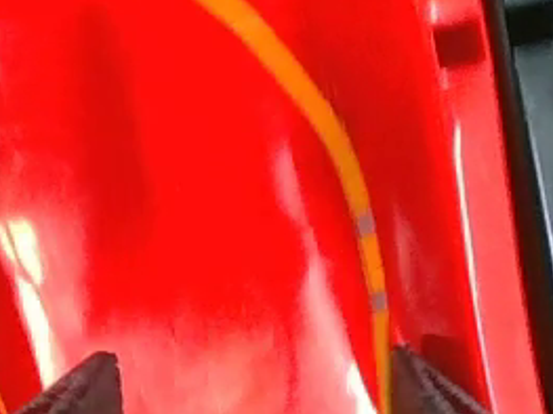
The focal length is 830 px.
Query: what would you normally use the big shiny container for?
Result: holding or storing things
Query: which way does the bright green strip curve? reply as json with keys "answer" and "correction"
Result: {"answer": "it bends down towards the right", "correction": "the strip is orange, not green"}
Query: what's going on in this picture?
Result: a close, blurry view into a shiny red plastic bin with a curved orange cable-like strip in it and dark gripper tips at the bottom edge.
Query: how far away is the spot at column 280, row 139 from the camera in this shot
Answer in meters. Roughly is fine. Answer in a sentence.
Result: Judging by eye, the spot at column 280, row 139 is 0.19 m from the camera.
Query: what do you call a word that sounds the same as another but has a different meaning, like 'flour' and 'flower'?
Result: a homophone
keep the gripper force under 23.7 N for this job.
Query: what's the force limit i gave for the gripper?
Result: 23.7 N
